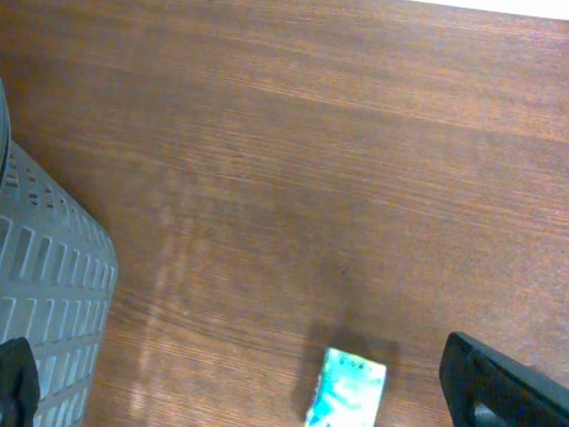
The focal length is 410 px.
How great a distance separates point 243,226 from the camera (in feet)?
1.386

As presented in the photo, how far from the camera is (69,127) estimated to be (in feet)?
1.473

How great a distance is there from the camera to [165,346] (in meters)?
0.390

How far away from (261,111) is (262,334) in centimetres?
23.8

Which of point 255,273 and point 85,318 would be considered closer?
point 85,318

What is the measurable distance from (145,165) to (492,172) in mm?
362

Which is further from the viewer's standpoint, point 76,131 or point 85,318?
point 76,131

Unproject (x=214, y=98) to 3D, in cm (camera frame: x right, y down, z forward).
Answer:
(-8.0, -13.0, 46.1)

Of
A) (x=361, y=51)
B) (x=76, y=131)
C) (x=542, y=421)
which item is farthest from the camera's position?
(x=361, y=51)

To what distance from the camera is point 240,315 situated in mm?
400

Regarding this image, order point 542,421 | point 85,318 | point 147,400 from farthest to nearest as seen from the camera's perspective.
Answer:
point 147,400 → point 85,318 → point 542,421

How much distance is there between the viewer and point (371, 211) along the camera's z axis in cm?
42.9

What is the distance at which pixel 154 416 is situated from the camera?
37.4 cm

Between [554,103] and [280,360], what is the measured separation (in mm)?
390

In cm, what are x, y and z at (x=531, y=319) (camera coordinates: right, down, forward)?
(22.7, 9.8, 40.4)

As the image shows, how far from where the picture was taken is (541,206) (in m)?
0.433

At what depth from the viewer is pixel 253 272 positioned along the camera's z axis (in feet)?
1.347

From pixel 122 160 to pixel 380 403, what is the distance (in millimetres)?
355

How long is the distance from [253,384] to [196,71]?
343 millimetres

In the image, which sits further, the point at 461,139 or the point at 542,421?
the point at 461,139

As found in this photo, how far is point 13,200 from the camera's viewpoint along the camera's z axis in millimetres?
189

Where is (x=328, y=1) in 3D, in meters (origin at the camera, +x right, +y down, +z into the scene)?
(0.051, -0.251, 0.494)

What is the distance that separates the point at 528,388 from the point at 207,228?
0.368 meters
